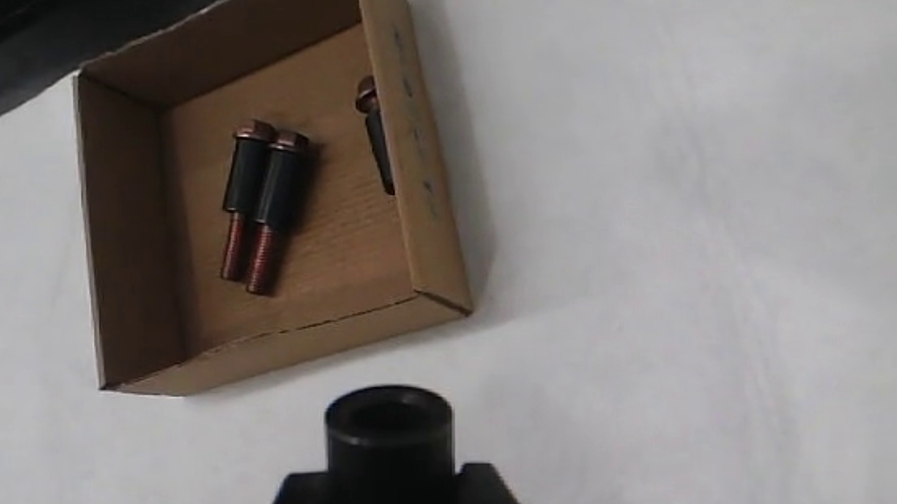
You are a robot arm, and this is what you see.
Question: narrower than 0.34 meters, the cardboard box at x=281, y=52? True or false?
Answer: true

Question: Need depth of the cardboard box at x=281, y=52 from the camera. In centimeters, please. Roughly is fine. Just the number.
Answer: 36

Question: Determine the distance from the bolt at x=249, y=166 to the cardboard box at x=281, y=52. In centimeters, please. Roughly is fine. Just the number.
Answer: 6

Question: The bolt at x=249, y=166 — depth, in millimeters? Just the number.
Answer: 345

